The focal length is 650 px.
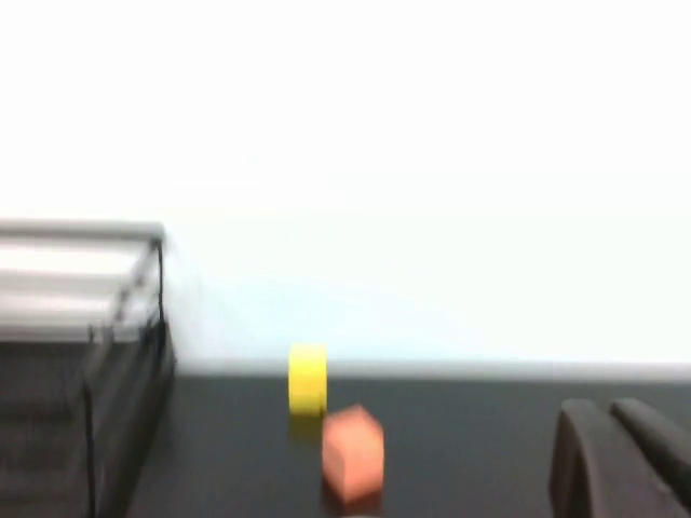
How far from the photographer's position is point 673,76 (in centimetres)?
59.5

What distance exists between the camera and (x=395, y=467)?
21.22 inches

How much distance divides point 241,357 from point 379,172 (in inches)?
9.42

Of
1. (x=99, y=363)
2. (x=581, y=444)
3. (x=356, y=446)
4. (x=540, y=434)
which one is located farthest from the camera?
(x=540, y=434)

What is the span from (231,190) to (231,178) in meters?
0.011

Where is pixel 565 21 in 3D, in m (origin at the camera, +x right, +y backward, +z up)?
(0.192, -0.574, 0.219)

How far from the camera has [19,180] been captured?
0.606 meters

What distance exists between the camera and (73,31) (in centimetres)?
55.9

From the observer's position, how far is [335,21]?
22.23 inches

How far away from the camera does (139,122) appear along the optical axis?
1.936ft

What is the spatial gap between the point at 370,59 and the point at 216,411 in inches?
13.53

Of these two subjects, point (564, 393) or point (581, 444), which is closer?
point (581, 444)

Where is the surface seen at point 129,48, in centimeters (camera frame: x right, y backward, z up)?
(-18.4, -56.6, 19.3)

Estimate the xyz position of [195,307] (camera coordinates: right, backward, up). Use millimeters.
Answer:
(-148, -658, -34)

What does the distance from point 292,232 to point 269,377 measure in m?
0.147

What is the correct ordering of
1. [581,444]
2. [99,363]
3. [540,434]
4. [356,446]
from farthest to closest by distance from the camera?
[540,434], [356,446], [99,363], [581,444]

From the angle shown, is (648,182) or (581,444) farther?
(648,182)

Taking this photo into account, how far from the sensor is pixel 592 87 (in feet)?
1.957

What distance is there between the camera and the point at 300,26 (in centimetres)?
56.5

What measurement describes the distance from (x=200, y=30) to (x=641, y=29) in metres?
0.384

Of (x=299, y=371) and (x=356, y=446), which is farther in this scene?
(x=299, y=371)

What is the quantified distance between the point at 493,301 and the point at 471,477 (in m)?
0.200

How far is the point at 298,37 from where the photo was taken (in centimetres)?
56.8
